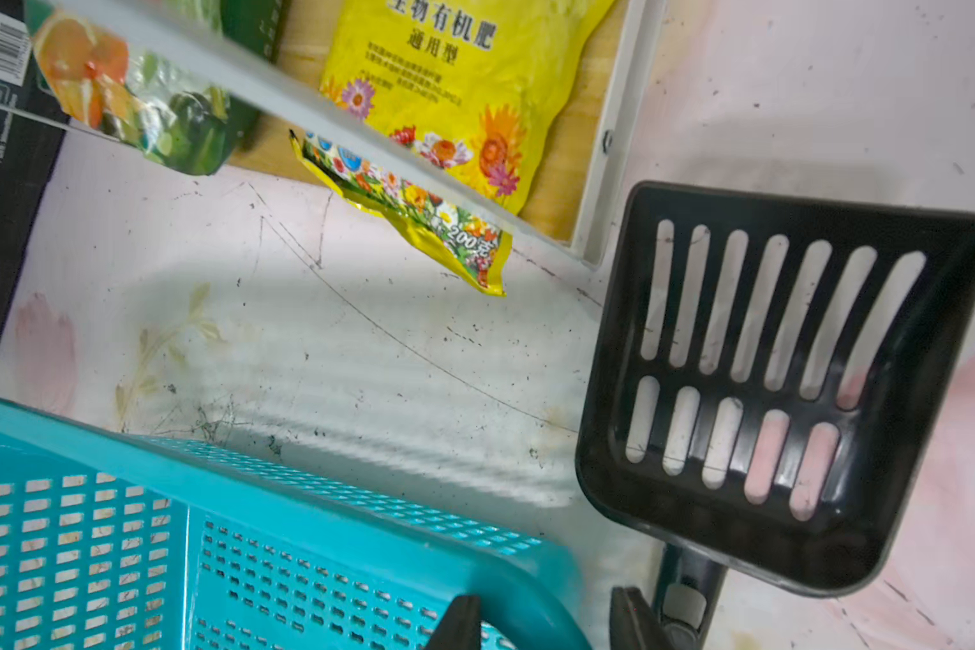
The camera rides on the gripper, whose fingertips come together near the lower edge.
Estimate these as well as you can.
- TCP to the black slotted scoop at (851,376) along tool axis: 70 millimeters.
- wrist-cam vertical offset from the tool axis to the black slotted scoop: 20 millimeters up.
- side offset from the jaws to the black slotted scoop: 106 millimeters right.
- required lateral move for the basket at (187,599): Left.
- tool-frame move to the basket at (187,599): 232 millimeters left / 162 millimeters down / 123 millimeters forward.
